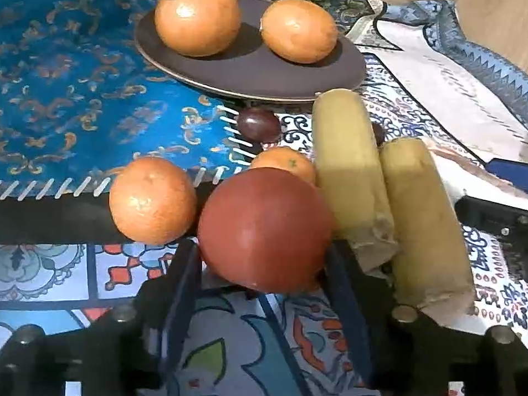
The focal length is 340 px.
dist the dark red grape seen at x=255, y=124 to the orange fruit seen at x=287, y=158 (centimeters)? 5.0
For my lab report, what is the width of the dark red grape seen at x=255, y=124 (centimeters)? 2.6
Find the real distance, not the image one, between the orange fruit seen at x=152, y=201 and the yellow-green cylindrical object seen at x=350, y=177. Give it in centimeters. 8.3
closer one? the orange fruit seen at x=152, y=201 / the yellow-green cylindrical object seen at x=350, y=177 orange fruit
